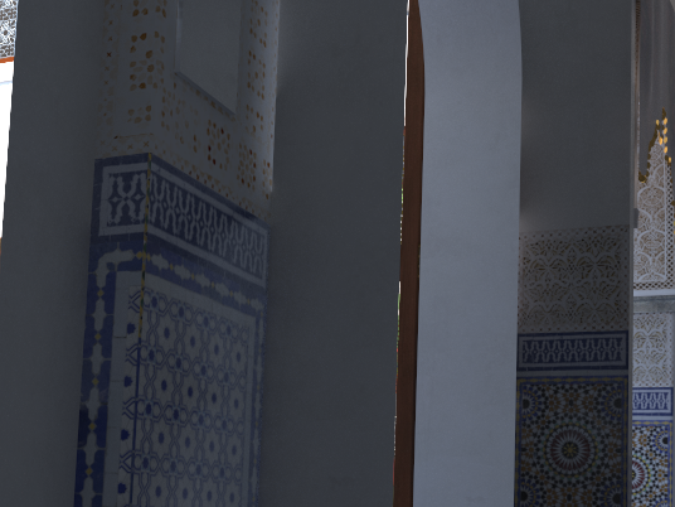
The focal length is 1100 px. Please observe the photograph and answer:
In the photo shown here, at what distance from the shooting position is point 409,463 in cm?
225

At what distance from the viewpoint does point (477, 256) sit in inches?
80.4

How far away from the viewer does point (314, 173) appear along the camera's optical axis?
1465 millimetres

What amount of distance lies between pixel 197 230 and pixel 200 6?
0.85 ft

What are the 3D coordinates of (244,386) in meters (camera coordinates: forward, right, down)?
(1.37, -0.12, 0.17)

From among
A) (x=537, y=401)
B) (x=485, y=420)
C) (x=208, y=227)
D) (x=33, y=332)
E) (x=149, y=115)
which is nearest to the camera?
(x=33, y=332)

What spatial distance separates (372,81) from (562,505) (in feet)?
5.07

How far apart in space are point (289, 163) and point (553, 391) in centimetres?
147

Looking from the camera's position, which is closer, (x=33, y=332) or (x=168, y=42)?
(x=33, y=332)

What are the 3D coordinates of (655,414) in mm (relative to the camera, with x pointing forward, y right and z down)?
(3691, 1038, 531)

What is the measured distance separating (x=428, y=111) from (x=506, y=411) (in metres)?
0.59

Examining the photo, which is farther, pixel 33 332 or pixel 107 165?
pixel 107 165

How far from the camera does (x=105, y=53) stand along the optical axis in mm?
1249

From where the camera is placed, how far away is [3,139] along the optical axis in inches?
288

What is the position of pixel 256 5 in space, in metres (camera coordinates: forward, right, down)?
(1.47, -0.11, -0.32)

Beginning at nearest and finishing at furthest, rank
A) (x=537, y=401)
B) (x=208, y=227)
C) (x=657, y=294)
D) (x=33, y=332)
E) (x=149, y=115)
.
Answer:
1. (x=33, y=332)
2. (x=149, y=115)
3. (x=208, y=227)
4. (x=537, y=401)
5. (x=657, y=294)

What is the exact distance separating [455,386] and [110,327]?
0.96 meters

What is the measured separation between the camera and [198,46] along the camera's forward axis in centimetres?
130

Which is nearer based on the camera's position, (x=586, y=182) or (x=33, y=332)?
(x=33, y=332)

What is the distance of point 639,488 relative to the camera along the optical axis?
3651 mm

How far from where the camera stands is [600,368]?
272 centimetres

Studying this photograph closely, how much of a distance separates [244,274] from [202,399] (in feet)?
0.64

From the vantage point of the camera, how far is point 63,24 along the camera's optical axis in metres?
1.19
